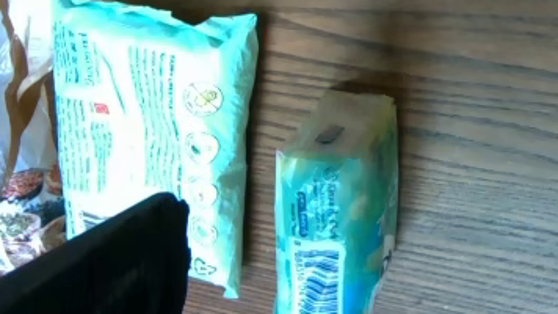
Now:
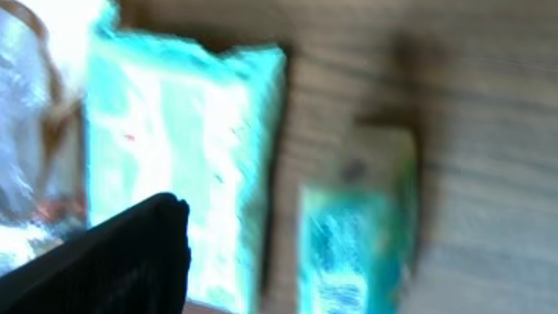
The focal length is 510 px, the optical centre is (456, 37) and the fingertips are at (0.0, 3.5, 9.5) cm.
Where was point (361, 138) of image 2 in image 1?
[339, 104]
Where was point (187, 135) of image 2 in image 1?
[159, 104]
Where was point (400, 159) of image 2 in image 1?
[380, 124]
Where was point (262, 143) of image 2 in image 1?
[237, 111]
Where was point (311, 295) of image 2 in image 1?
[289, 263]
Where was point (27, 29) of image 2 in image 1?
out of view
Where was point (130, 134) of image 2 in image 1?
[101, 105]
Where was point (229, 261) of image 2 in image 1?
[208, 232]
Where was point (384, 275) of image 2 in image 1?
[363, 241]
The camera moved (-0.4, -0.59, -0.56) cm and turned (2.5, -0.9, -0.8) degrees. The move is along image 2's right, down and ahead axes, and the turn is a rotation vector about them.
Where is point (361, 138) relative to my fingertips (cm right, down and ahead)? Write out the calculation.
Same point in image 1: (339, 104)
Lens distortion: small
With the camera's turn undone = (339, 104) rotated by (-2.5, 0.9, 0.8) degrees = (346, 125)
Disparity in x = 346 - 361 = -15 px
Pixels from centre = 346 - 456 = -110 px
Depth = (focal length * move right - pixels from centre * move ahead) / disparity = (510 * (-0.4) - (-110) * (-0.56)) / (-15) = (-204 - 61.6) / (-15) = -265.6 / (-15) = 17.7 cm
Right of the camera = (x - centre x) * depth / focal length = (361 - 456) * 17.7 / 510 = -3.3 cm
Down from the camera = (y - centre y) * depth / focal length = (138 - 37) * 17.7 / 510 = 3.5 cm
Offset = (right, down, depth) - fingertips = (-3.3, 3.5, 17.7) - (0.0, 3.5, 9.5) = (-3.3, 0.0, 8.2) cm
Would closing now pinch that exact spot? no
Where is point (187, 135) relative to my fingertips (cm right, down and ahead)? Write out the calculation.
Same point in image 1: (159, 104)
Lens distortion: small
With the camera's turn undone = (159, 104) rotated by (-2.5, 0.9, 0.8) degrees = (167, 122)
Disparity in x = 167 - 187 = -20 px
Pixels from centre = 167 - 456 = -289 px
Depth = (focal length * move right - pixels from centre * move ahead) / disparity = (510 * (-0.4) - (-289) * (-0.56)) / (-20) = (-204 - 161.84) / (-20) = -365.84 / (-20) = 18.3 cm
Right of the camera = (x - centre x) * depth / focal length = (187 - 456) * 18.3 / 510 = -9.7 cm
Down from the camera = (y - centre y) * depth / focal length = (135 - 37) * 18.3 / 510 = 3.5 cm
Offset = (right, down, depth) - fingertips = (-9.7, 3.5, 18.3) - (0.0, 3.5, 9.5) = (-9.7, 0.0, 8.8) cm
Would closing now pinch that exact spot? no
